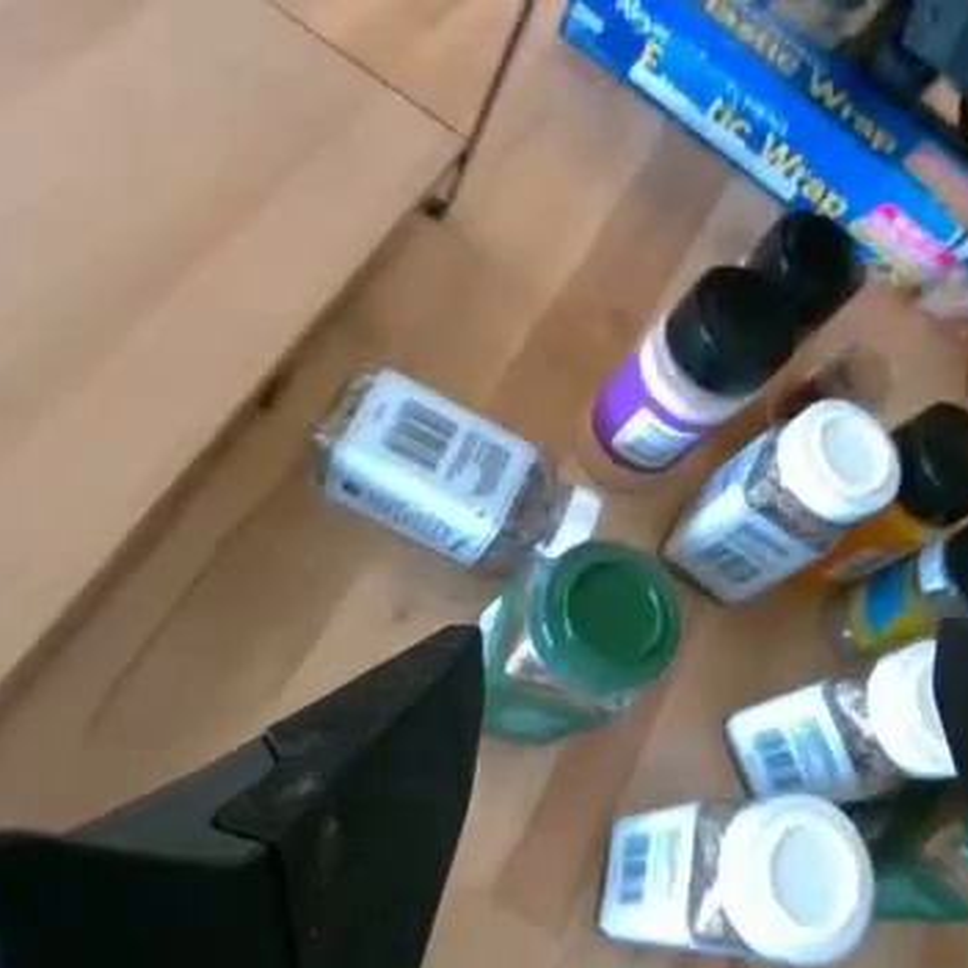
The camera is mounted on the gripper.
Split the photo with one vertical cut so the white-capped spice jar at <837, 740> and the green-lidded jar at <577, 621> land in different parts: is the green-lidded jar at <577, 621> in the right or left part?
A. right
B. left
B.
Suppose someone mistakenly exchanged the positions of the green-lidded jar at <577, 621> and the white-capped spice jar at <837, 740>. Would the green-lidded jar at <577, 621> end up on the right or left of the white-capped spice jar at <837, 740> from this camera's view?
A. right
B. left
A.
